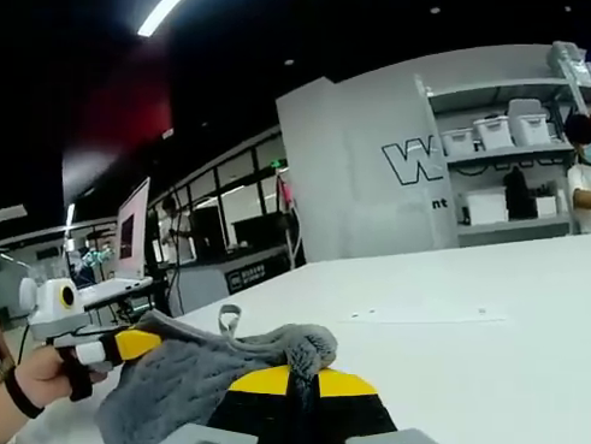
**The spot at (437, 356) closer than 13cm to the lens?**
No.

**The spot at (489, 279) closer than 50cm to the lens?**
Yes.

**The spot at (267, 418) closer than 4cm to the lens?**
No.

